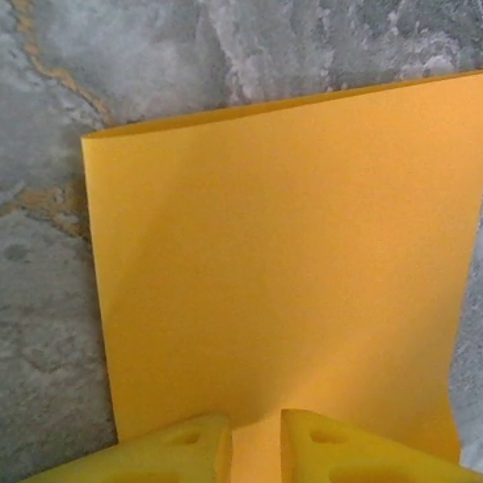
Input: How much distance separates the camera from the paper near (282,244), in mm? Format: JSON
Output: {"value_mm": 84}
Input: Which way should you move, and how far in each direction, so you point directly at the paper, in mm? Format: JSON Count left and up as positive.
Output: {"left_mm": -5, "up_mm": 35}
